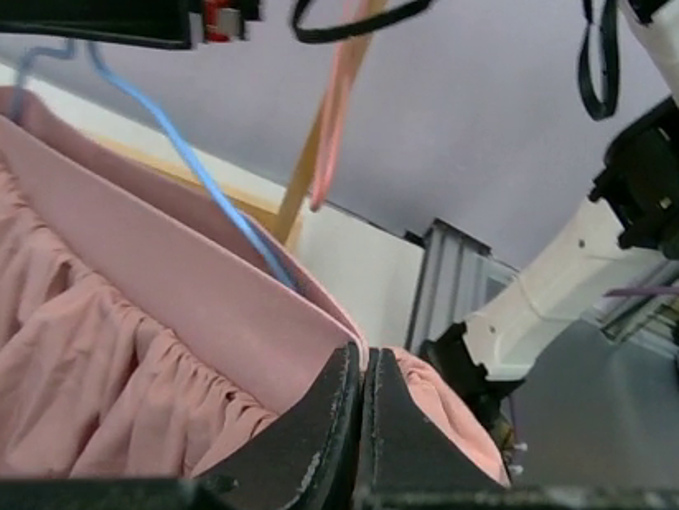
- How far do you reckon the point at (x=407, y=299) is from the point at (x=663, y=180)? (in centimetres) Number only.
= 44.4
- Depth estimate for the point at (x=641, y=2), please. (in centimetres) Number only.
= 26.9
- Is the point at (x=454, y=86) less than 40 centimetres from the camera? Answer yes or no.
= no
